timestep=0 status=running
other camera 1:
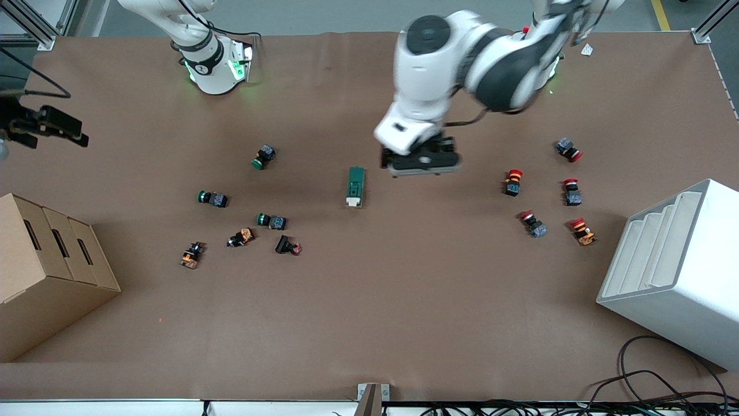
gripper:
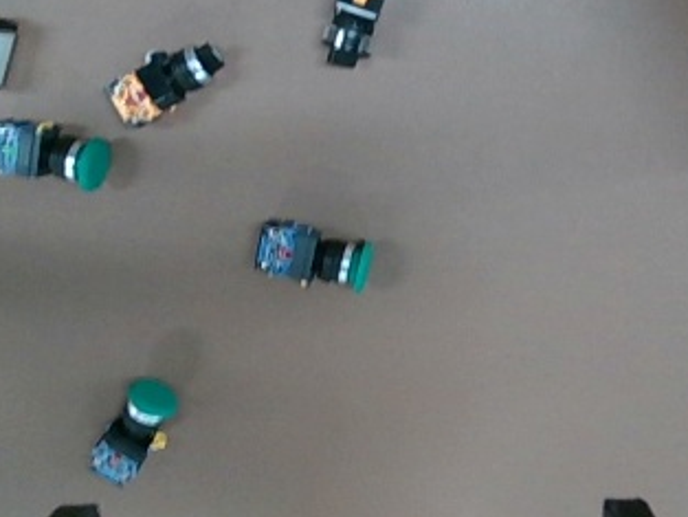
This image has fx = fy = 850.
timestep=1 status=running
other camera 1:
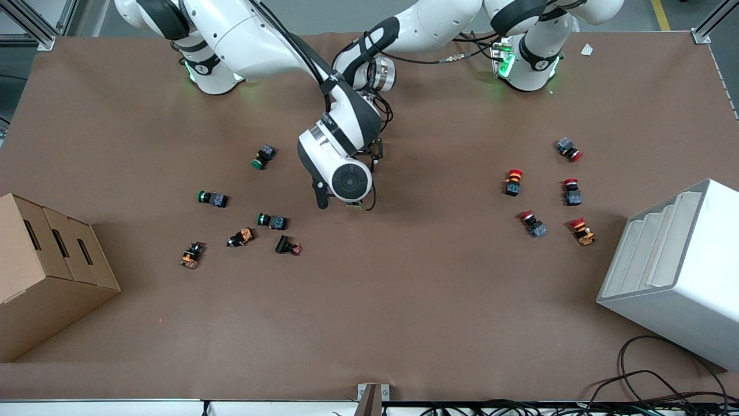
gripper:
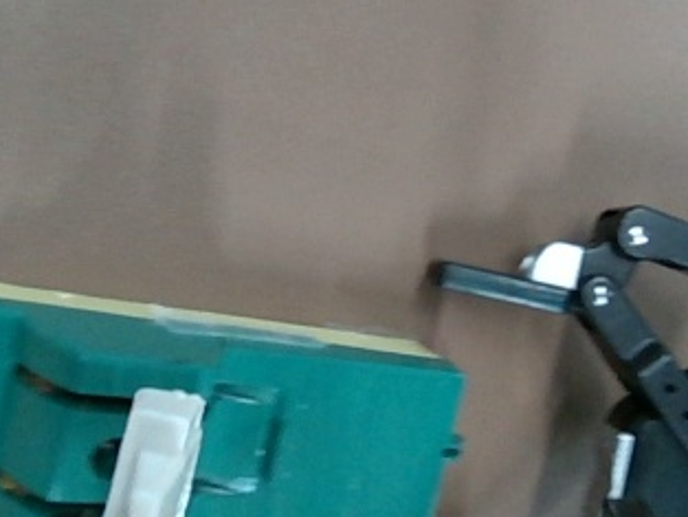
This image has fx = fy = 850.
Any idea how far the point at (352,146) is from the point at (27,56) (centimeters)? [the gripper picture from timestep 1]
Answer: 8.4
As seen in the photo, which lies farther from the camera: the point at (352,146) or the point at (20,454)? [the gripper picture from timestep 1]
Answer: point at (352,146)
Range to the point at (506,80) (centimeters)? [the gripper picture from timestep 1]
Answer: 24.7
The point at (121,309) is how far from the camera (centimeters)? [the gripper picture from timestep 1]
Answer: 20.7
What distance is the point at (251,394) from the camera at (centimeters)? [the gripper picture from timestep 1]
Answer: 19.9
